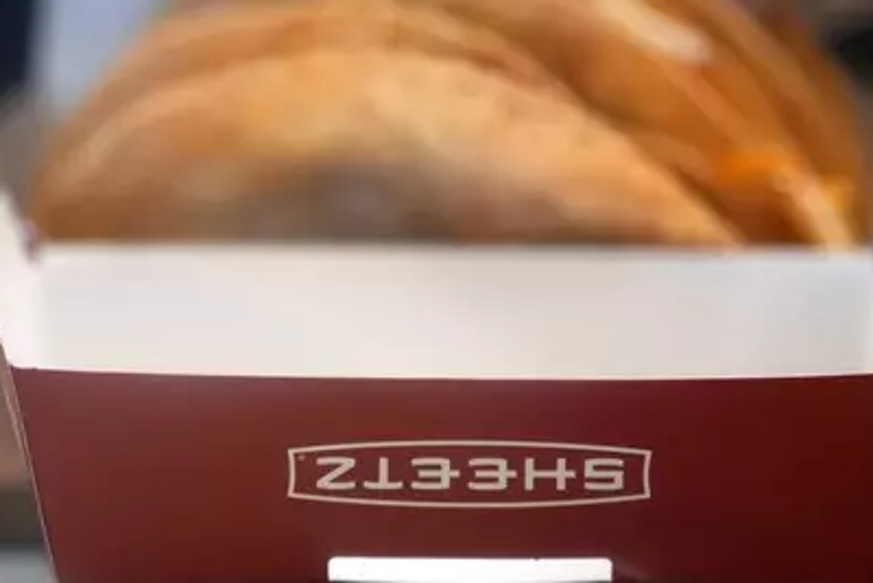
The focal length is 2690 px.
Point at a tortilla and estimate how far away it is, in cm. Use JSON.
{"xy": [359, 160], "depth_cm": 47.3}
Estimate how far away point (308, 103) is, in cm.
46.7
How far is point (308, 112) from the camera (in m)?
0.467
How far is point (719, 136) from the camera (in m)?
0.478
